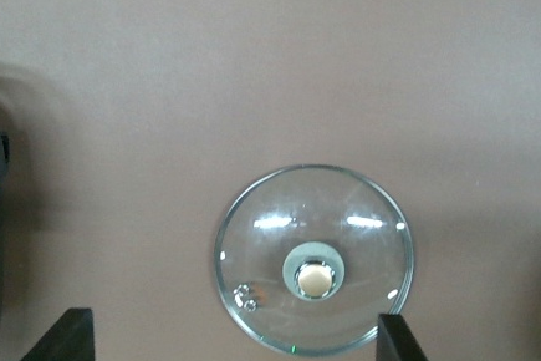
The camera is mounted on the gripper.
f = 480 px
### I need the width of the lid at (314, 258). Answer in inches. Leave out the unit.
9.5

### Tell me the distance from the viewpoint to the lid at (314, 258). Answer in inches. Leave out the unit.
21.4

